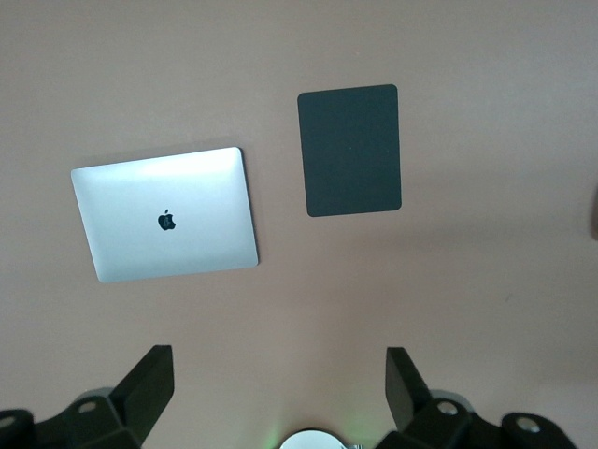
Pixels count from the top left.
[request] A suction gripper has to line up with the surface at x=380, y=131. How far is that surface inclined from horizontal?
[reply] 0°
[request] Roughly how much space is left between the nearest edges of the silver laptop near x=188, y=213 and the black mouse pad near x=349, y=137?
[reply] 4 inches
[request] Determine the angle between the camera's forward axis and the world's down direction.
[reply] 12°
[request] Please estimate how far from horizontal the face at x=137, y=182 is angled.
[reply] 1°
